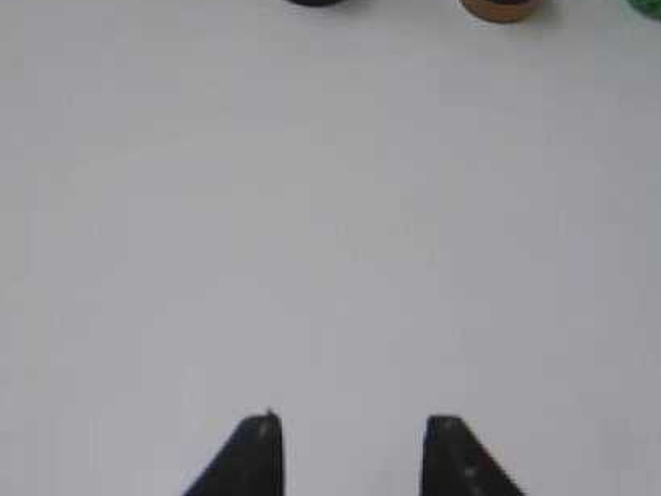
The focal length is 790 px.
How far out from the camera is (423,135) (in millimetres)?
477

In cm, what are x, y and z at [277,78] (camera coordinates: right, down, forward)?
(-3.3, -10.7, 50.5)

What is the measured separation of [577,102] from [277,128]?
188mm

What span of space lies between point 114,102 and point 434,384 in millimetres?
262

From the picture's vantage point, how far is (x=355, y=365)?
0.380 m

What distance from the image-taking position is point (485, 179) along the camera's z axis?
457 mm

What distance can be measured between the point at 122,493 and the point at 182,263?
12.3cm

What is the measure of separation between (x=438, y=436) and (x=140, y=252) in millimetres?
329

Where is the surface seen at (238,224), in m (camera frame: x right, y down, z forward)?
(-0.050, -0.013, 0.431)

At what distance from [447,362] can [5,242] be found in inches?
9.30

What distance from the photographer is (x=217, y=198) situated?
44.2 centimetres

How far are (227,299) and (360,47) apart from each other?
0.213m

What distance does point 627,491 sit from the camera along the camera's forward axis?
0.345m

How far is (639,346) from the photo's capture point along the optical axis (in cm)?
39.1

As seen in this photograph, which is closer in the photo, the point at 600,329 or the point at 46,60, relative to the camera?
the point at 600,329

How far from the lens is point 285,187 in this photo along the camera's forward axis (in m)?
0.448

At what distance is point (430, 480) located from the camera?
0.106m

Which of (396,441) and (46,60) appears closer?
(396,441)

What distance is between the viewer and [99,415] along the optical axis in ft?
1.183

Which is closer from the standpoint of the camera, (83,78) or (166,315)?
(166,315)

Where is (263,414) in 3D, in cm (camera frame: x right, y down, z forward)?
(-3.0, 7.5, 35.8)
